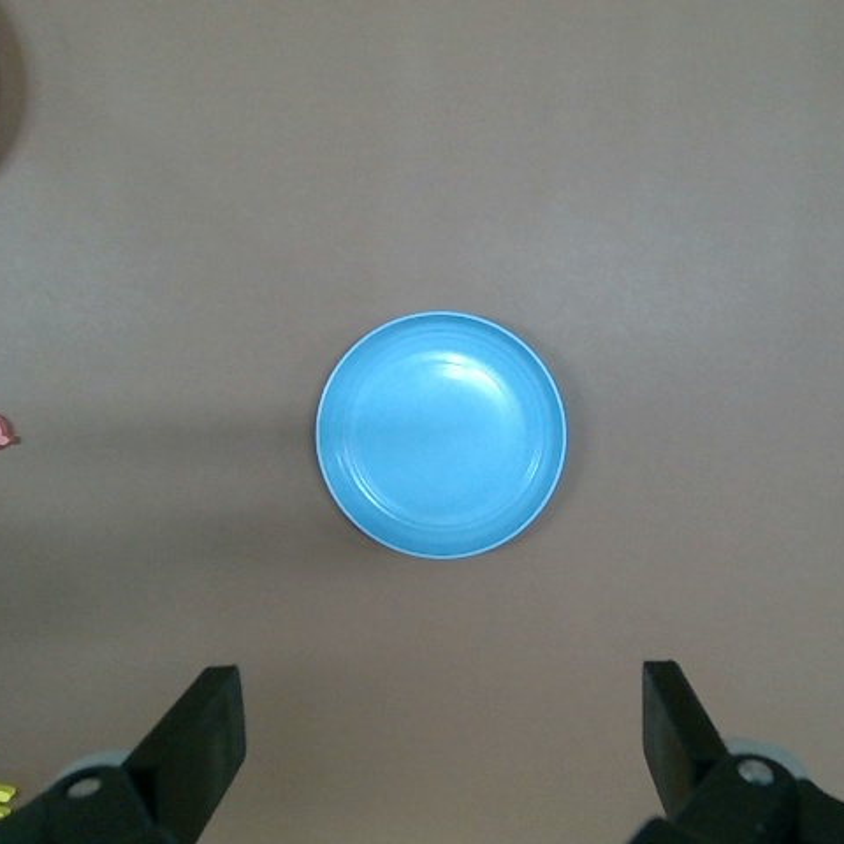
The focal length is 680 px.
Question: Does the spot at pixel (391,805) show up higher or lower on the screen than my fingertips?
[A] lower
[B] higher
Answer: [A]

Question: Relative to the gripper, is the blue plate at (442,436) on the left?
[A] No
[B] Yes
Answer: [B]

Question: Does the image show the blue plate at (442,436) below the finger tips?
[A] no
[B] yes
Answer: [A]

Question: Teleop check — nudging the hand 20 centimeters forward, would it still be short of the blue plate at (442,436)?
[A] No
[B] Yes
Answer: [B]

